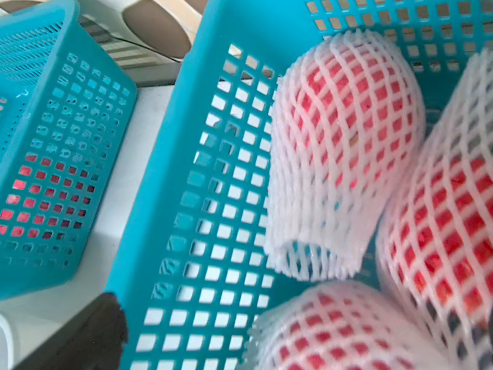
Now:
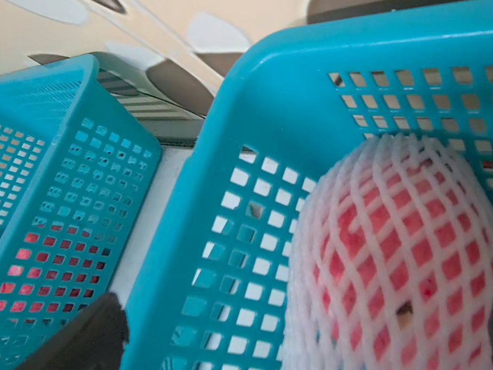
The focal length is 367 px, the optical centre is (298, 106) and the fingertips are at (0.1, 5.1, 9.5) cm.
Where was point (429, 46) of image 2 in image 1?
out of view
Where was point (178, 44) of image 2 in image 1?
out of view
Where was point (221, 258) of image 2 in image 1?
[208, 164]
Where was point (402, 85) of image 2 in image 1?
out of view
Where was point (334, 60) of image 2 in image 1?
out of view
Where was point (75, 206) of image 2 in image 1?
[61, 144]
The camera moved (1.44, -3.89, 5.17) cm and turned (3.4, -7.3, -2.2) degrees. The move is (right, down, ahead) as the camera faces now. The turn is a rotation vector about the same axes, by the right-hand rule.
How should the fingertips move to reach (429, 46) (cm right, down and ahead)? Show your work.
Match in image 1: out of view, so can't triangulate
Depth ~ 12.3 cm
Right of the camera = (x - centre x) * depth / focal length = (429 - 298) * 12.3 / 367 = 4.4 cm
Down from the camera = (y - centre y) * depth / focal length = (46 - 106) * 12.3 / 367 = -2.0 cm
Offset = (right, down, depth) - fingertips = (4.4, -2.0, 12.3) - (0.1, 5.1, 9.5) = (4.3, -7.1, 2.8) cm
Between the fingers? no
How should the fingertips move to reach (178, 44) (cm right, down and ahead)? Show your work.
Match in image 1: out of view, so can't triangulate
Depth ~ 25.4 cm
Right of the camera ~ -8.3 cm
Down from the camera ~ -4.0 cm
Offset = (right, down, depth) - fingertips = (-8.3, -4.0, 25.4) - (0.1, 5.1, 9.5) = (-8.4, -9.1, 15.9) cm
Between the fingers? no
